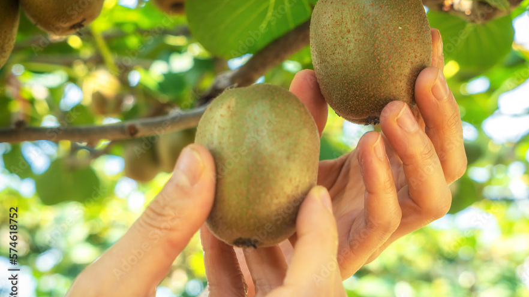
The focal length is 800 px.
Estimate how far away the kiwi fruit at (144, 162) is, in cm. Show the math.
Endpoints: (141, 139), (141, 182)
Physical size ≈ 8.7 cm
Size in pixels = 182 − 139 = 43 px
Depth = focal length × physical size ÷ size in pixels = 800 × 8.7 ÷ 43 = 161.9 cm
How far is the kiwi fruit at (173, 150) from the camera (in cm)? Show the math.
Endpoints: (170, 132), (170, 172)
Physical size ≈ 3.5 cm
Size in pixels = 172 − 132 = 40 px
Depth = focal length × physical size ÷ size in pixels = 800 × 3.5 ÷ 40 = 70.0 cm
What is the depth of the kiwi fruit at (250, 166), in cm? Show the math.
Endpoints: (256, 84), (256, 247)
Physical size ≈ 6.0 cm
Size in pixels = 247 − 84 = 163 px
Depth = focal length × physical size ÷ size in pixels = 800 × 6.0 ÷ 163 = 29.4 cm
